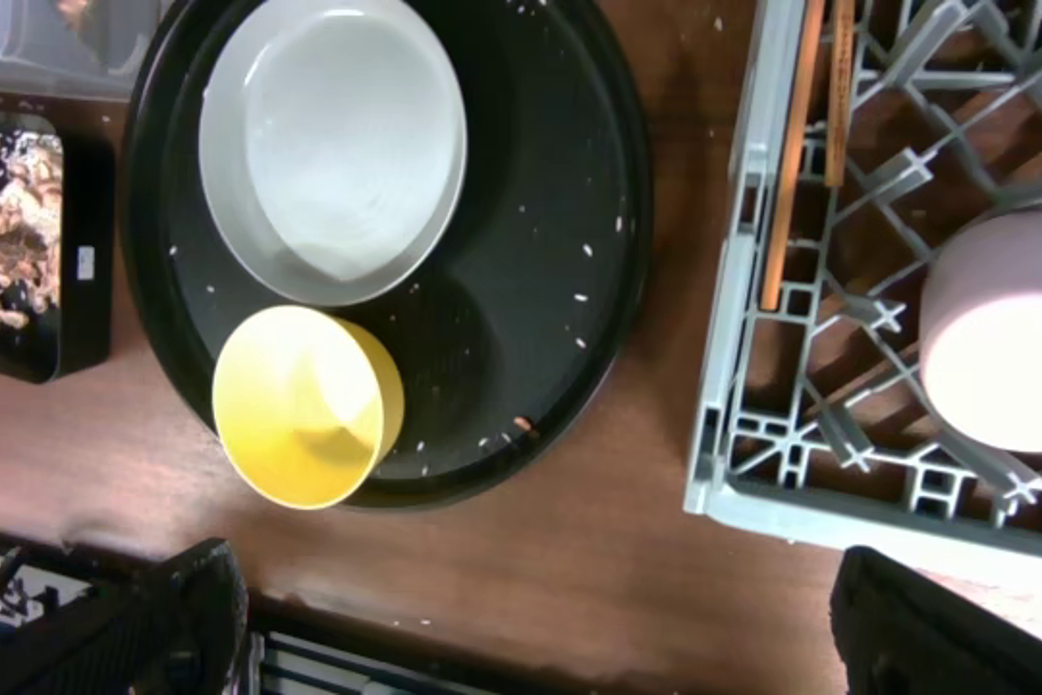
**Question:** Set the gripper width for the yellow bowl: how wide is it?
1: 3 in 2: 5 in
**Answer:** 2

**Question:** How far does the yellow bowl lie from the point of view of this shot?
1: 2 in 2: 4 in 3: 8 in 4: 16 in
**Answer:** 4

